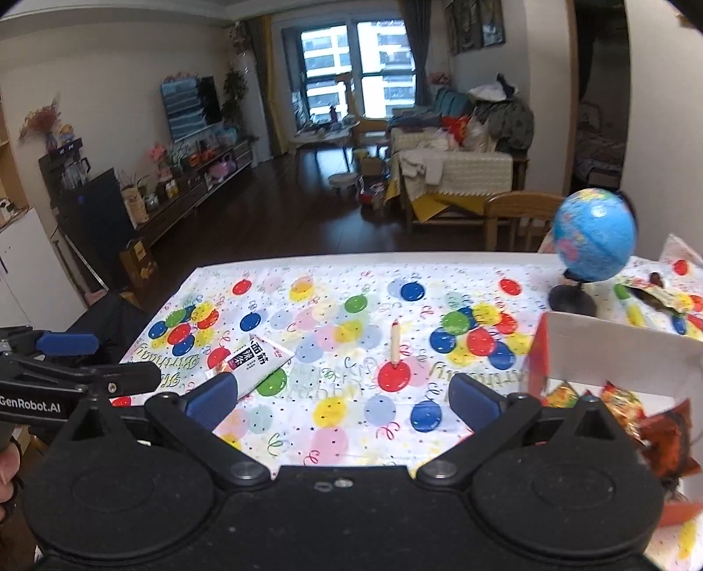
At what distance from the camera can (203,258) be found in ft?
7.543

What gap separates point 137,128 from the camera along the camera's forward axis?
7.663ft

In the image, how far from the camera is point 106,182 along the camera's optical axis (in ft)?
5.753

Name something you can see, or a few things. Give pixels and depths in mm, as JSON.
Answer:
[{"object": "box", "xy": [615, 347], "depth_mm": 297}]

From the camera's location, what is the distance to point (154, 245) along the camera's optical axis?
8.428ft

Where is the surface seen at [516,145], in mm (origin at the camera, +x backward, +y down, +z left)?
(-1668, -956, -1059)

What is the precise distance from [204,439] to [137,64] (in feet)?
12.129

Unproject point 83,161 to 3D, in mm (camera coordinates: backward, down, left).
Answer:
(-1686, -1027, 1947)

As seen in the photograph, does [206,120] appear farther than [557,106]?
Yes

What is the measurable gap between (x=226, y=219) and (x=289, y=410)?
2805 mm

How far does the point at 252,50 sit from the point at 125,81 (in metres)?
2.274

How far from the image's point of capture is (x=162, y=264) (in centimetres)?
233.0

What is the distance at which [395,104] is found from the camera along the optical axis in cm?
412.2

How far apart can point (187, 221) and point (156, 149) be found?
0.833 m

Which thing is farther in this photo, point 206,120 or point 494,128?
point 206,120

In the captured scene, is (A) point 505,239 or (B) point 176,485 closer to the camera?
(B) point 176,485

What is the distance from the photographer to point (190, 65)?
2.854 metres

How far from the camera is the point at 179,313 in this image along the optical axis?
1.909 feet
